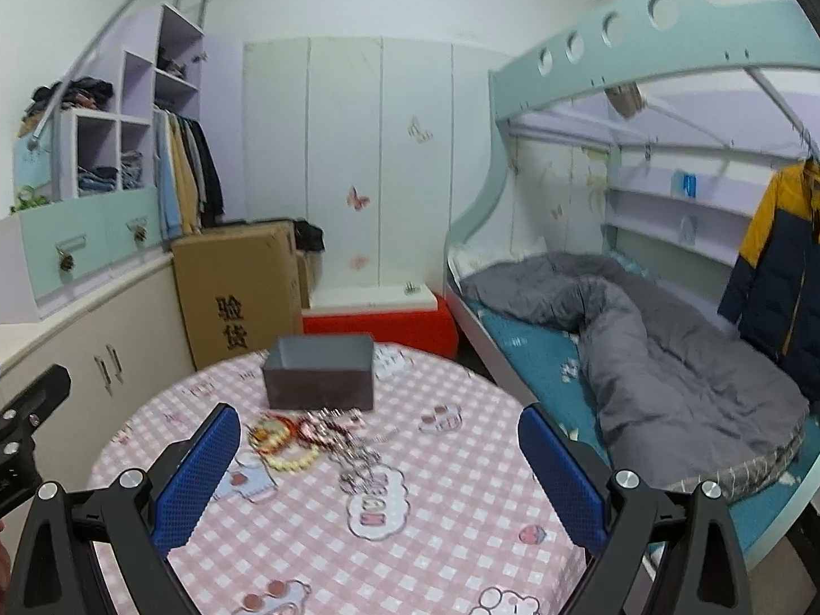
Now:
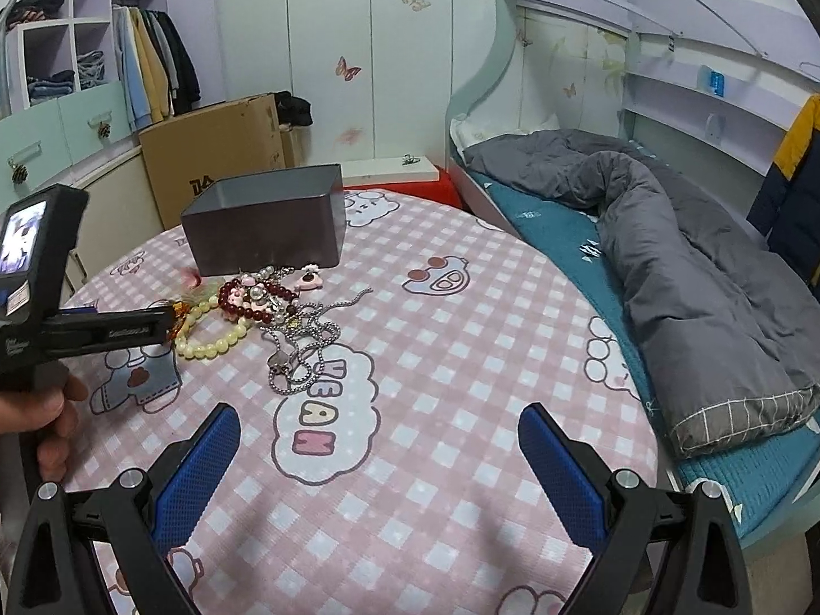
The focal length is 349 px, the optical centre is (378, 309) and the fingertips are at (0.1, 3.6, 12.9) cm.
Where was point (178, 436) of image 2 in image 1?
[283, 518]
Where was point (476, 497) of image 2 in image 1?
[465, 544]
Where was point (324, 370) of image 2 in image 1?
[374, 480]
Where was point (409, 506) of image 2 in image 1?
[429, 549]
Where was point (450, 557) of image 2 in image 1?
[452, 573]
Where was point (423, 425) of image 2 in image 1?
[435, 509]
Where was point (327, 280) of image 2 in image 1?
[368, 422]
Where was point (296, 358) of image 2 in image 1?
[355, 472]
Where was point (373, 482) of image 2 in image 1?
[408, 537]
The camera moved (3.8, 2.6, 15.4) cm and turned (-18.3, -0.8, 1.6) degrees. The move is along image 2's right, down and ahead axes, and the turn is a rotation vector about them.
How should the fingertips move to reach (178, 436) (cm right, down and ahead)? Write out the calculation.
Match in image 1: (283, 518)
Lens distortion: too large to triangulate
Depth ≈ 17.5 cm
Right of the camera ≈ -12.1 cm
Down from the camera ≈ 7.7 cm
Offset = (right, down, depth) - fingertips = (-12.1, 7.7, 17.5) - (0.1, 3.6, 12.9) = (-12.2, 4.1, 4.6) cm
If I closed now, would that point be between the fingertips? no
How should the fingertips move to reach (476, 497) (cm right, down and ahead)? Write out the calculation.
Match in image 1: (465, 544)
Lens distortion: too large to triangulate
Depth ≈ 14.4 cm
Right of the camera ≈ 4.7 cm
Down from the camera ≈ 9.0 cm
Offset = (right, down, depth) - fingertips = (4.7, 9.0, 14.4) - (0.1, 3.6, 12.9) = (4.6, 5.4, 1.5) cm
If I closed now, would that point be between the fingertips? no
